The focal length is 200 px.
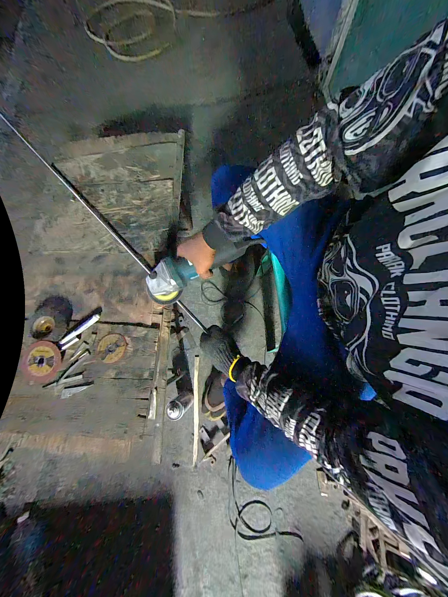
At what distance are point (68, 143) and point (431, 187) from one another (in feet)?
3.034

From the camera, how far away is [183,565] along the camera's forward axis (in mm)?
663

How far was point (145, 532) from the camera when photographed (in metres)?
0.670

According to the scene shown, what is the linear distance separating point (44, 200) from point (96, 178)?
0.168 metres

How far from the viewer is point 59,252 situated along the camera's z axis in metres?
0.562

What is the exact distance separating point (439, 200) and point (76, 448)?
26.04 inches

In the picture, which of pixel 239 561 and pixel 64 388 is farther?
pixel 239 561

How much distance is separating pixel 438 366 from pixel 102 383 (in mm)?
557

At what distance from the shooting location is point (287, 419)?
1.057 ft

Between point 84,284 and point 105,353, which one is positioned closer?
point 105,353

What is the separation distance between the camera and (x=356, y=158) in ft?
0.736

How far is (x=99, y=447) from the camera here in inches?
15.67

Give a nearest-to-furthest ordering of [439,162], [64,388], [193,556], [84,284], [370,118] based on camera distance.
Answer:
[439,162]
[370,118]
[64,388]
[84,284]
[193,556]

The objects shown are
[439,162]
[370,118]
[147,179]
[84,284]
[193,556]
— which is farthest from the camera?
[193,556]

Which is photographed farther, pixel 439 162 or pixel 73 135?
pixel 73 135

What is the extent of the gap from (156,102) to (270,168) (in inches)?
25.09

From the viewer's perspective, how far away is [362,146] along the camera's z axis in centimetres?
21.1

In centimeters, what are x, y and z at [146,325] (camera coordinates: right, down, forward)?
(-19.6, 6.7, 49.9)

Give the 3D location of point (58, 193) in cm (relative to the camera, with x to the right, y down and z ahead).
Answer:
(-50.5, -31.9, 60.4)

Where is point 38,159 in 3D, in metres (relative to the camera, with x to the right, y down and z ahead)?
(-0.582, -0.434, 0.621)

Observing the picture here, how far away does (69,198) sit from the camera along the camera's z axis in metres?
0.598

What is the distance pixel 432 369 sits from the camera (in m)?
0.178

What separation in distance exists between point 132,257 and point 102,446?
0.439 metres
